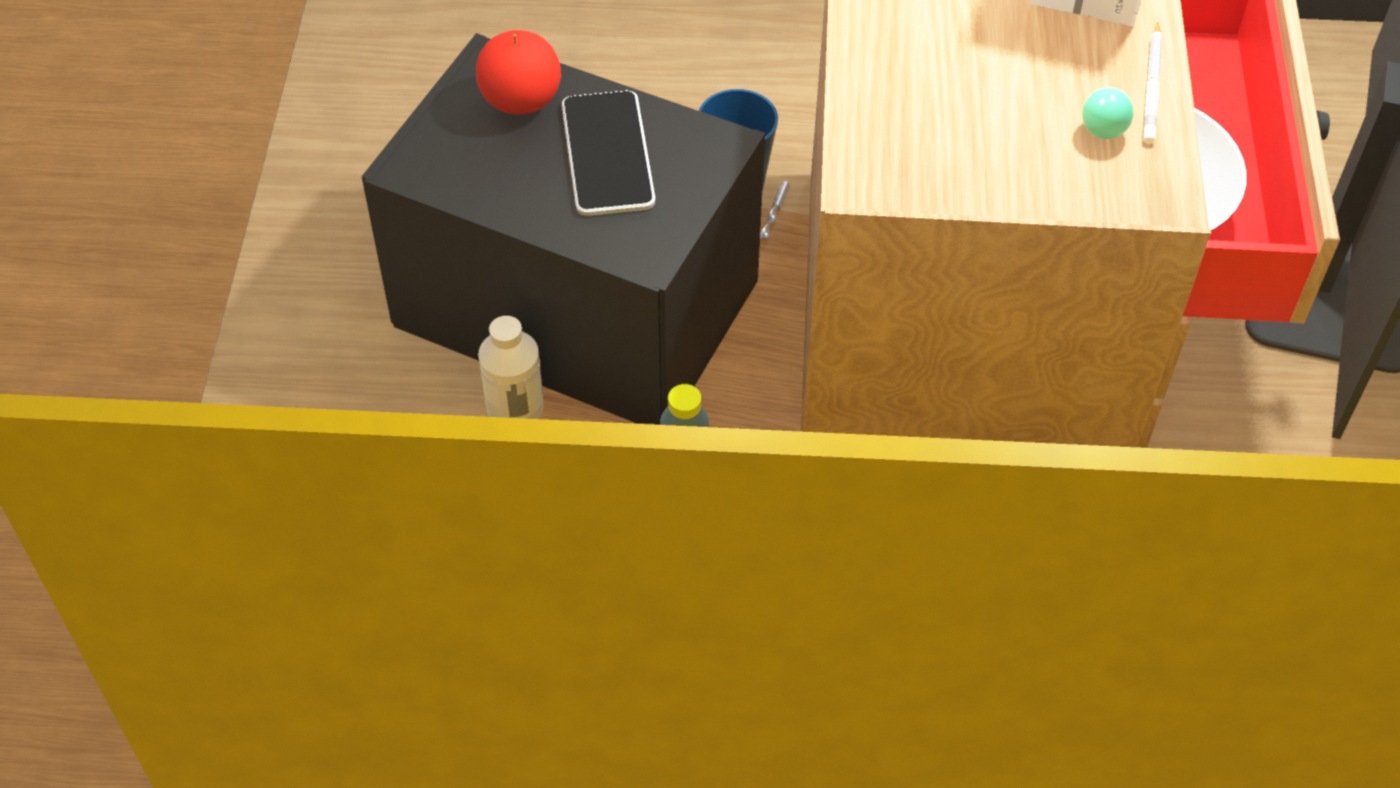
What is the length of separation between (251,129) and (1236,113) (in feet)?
6.894

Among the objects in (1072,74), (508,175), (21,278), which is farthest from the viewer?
(21,278)

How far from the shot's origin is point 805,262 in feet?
6.481

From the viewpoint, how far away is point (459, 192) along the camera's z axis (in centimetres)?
173.6

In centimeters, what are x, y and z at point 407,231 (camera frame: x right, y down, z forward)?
(-27.8, -15.4, 177.5)

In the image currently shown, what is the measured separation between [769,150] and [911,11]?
32.3cm

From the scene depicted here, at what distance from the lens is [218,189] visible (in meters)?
3.299

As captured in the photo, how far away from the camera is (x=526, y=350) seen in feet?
5.831

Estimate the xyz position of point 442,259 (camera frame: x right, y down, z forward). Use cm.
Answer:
(-24.6, -12.8, 178.4)

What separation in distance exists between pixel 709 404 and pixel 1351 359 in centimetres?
61.0

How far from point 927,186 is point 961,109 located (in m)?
0.096

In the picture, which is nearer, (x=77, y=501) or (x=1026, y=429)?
(x=77, y=501)

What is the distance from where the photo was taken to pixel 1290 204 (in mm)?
1606

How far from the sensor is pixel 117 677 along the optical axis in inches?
63.81

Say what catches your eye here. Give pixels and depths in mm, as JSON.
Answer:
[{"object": "ball", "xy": [1107, 113], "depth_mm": 1549}, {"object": "pencil", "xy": [1153, 86], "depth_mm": 1606}]

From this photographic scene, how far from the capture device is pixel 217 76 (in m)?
3.467

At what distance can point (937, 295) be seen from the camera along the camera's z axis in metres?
1.604

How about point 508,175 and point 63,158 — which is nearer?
point 508,175
